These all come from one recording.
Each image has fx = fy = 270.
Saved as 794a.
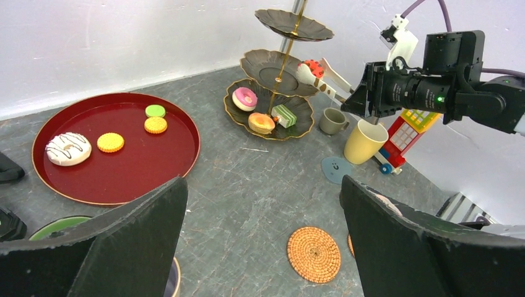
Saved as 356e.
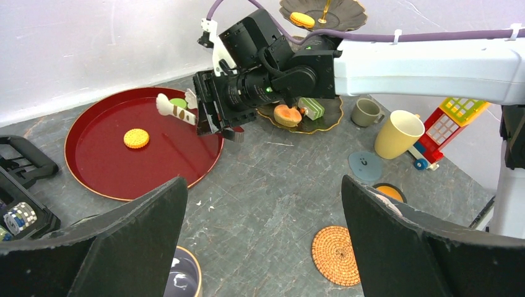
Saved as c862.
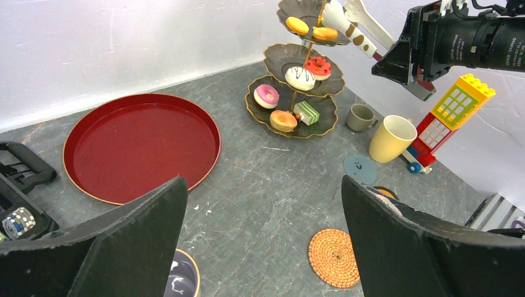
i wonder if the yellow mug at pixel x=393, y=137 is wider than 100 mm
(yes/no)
No
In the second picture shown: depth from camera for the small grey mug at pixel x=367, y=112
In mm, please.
720 mm
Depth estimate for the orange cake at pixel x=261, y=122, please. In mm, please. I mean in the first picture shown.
646 mm
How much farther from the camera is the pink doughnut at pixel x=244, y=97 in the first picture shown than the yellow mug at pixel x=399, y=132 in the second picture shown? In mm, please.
115 mm
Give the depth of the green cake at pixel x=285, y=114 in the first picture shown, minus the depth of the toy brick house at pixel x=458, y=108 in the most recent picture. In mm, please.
160 mm
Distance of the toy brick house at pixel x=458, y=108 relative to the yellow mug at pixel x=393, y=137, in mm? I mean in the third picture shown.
136 mm
